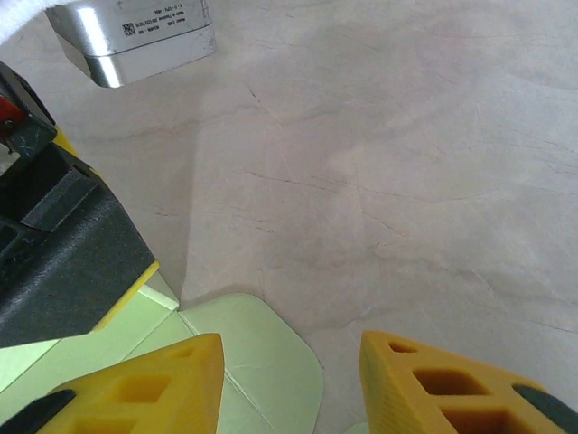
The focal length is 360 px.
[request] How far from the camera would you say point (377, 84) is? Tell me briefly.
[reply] Point (377, 84) sits about 25.2 cm away.
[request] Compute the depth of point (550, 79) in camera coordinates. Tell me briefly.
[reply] Looks like 22.8 cm.
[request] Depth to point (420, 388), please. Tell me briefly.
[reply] Depth: 6.3 cm.
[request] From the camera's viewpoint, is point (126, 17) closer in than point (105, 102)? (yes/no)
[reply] yes
